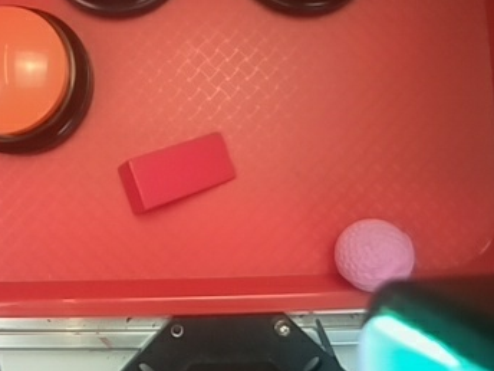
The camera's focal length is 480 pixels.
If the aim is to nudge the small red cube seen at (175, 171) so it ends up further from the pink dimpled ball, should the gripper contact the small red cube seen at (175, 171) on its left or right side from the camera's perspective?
right
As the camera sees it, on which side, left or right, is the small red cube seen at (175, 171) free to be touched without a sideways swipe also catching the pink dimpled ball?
left
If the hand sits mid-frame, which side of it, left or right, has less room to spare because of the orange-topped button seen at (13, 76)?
left
